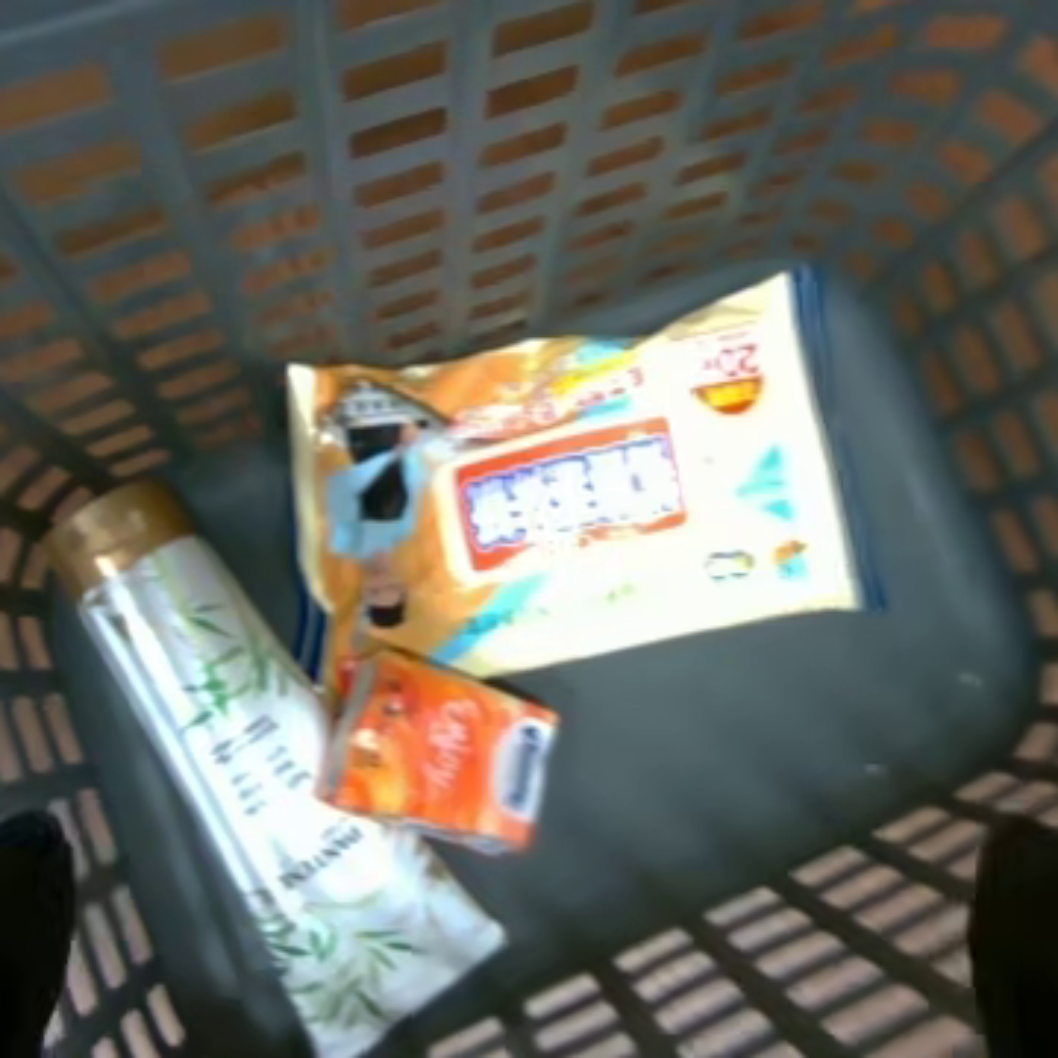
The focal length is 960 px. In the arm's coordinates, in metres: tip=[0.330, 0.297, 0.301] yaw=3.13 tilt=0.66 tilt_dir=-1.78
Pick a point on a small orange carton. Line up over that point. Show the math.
Small orange carton: pixel (442, 747)
Where the gripper would land: (402, 757)
Gap right in the picture ≈ 0.014 m
Gap up in the picture ≈ 0.003 m
Picture right, in the arm's axes = (cos(yaw), sin(yaw)) = (cos(3.13), sin(3.13)) = (-1.000, 0.012)
Picture up, in the arm's axes = (-sin(yaw), cos(yaw)) = (-0.012, -1.000)
Move = gap right * picture right + gap up * picture up = 0.014 * (-1.000, 0.012) + 0.003 * (-0.012, -1.000) = (-0.014, -0.003) m
New position = tip + move = (0.330, 0.297) + (-0.014, -0.003) = (0.316, 0.294) m
Length of the move = sqrt((-0.014)^2 + (-0.003)^2) = 0.014 m
Lined up to begin with (within 0.02 m)? 0.014 < 0.02, so yes
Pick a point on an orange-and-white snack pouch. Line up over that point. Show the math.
Orange-and-white snack pouch: pixel (577, 483)
Where the gripper would land: (402, 757)
Gap right in the picture ≈ 0.062 m
Gap up in the picture ≈ 0.098 m
Picture right, in the arm's axes = (cos(yaw), sin(yaw)) = (cos(3.13), sin(3.13)) = (-1.000, 0.012)
Picture up, in the arm's axes = (-sin(yaw), cos(yaw)) = (-0.012, -1.000)
Move = gap right * picture right + gap up * picture up = 0.062 * (-1.000, 0.012) + 0.098 * (-0.012, -1.000) = (-0.063, -0.097) m
New position = tip + move = (0.330, 0.297) + (-0.063, -0.097) = (0.267, 0.200) m
Length of the move = sqrt((-0.063)^2 + (-0.097)^2) = 0.116 m
Lined up to begin with (within 0.02 m)? 0.116 >= 0.02, so no
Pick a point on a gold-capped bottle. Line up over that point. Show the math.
Gold-capped bottle: pixel (257, 794)
Where the gripper would land: (402, 757)
Gap right in the picture ≈ -0.048 m
Gap up in the picture ≈ -0.014 m
Picture right, in the arm's axes = (cos(yaw), sin(yaw)) = (cos(3.13), sin(3.13)) = (-1.000, 0.012)
Picture up, in the arm's axes = (-sin(yaw), cos(yaw)) = (-0.012, -1.000)
Move = gap right * picture right + gap up * picture up = -0.048 * (-1.000, 0.012) + (-0.014) * (-0.012, -1.000) = (0.048, 0.013) m
New position = tip + move = (0.330, 0.297) + (0.048, 0.013) = (0.378, 0.310) m
Length of the move = sqrt(0.048^2 + 0.013^2) = 0.050 m
Lined up to begin with (within 0.02 m)? 0.050 >= 0.02, so no
